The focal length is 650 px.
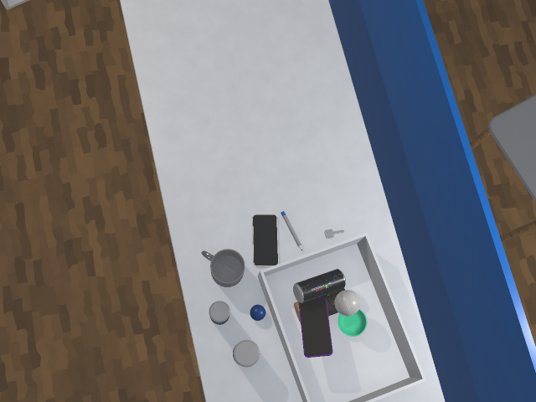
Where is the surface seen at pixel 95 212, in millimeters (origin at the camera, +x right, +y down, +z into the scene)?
(-702, 46, 2636)

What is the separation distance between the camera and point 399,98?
2.08 metres

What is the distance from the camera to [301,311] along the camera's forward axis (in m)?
1.69

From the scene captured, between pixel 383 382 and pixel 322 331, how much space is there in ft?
0.78

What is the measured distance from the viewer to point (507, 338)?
5.523 ft

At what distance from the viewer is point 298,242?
1.80 meters

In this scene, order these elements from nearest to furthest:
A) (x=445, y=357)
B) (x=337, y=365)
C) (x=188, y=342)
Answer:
(x=337, y=365) < (x=445, y=357) < (x=188, y=342)

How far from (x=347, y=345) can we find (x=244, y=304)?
0.30 meters

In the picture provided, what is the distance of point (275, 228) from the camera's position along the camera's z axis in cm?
180.8

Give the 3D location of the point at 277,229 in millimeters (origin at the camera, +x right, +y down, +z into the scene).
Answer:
(27, 78, 1809)

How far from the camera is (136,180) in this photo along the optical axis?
2679 mm

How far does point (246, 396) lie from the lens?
1.71 metres

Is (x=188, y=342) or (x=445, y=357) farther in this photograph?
(x=188, y=342)

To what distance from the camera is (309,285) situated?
65.48 inches

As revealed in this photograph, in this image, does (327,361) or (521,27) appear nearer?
(327,361)

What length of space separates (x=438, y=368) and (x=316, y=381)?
0.74 meters

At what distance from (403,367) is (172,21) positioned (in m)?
1.19
